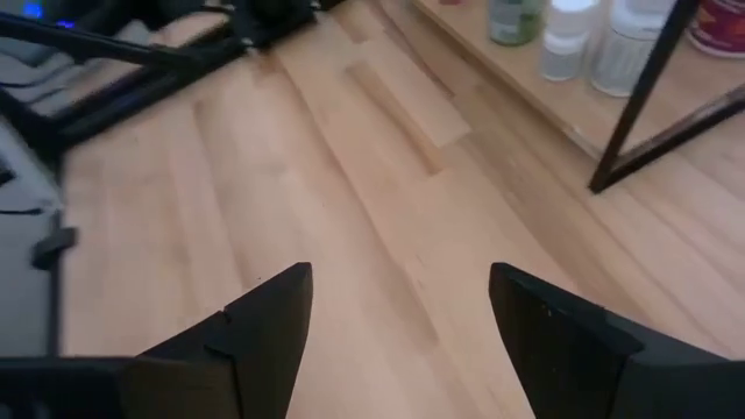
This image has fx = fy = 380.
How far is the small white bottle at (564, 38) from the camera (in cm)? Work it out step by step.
True size ~ 3.4 cm
Edge pixels: (543, 34), (587, 43)
Size in pixels = sqrt((587 - 543)**2 + (43 - 34)**2) = 45 px
Depth = focal length * true size / size in pixels = 380 * 3.4 / 45 = 28.7 cm
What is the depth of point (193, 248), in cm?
39.5
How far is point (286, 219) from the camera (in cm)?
38.4
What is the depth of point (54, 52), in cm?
57.3
